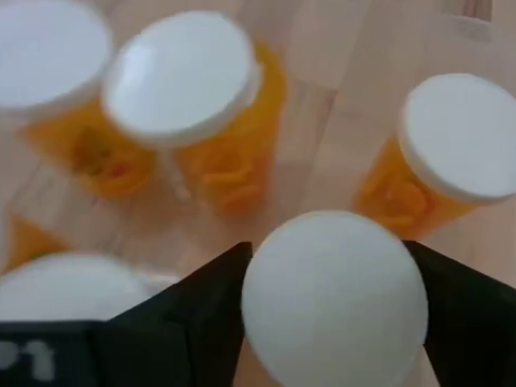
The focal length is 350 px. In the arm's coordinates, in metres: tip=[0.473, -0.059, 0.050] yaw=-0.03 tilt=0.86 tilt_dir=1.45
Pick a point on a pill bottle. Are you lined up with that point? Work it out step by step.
Pill bottle: at (335, 312)
Going straight down, the gripper lands at: (330, 258)
Error right in the picture ≈ -0.004 m
Error up in the picture ≈ -0.021 m
Picture right, in the arm's axes = (cos(yaw), sin(yaw)) = (cos(-0.03), sin(-0.03)) = (1.000, -0.030)
Picture up, in the arm's axes = (-sin(yaw), cos(yaw)) = (0.030, 1.000)
Move = error right · picture right + error up · picture up = -0.004 · (1.000, -0.030) + (-0.021) · (0.030, 1.000) = (-0.005, -0.021) m
New position = tip + move = (0.473, -0.059) + (-0.005, -0.021) = (0.468, -0.080) m
Distance to move = √((-0.005)² + (-0.021)²) = 0.022 m
Lined up (within 0.02 m)? 0.022 ≥ 0.02, so no
